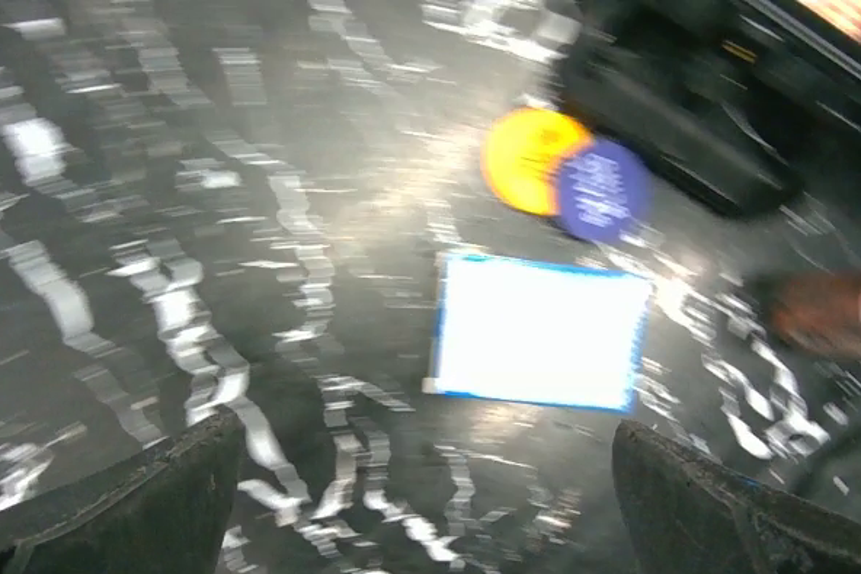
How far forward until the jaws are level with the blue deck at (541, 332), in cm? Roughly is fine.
11 centimetres.

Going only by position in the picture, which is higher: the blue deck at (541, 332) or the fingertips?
The blue deck at (541, 332).

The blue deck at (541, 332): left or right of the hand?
Right.

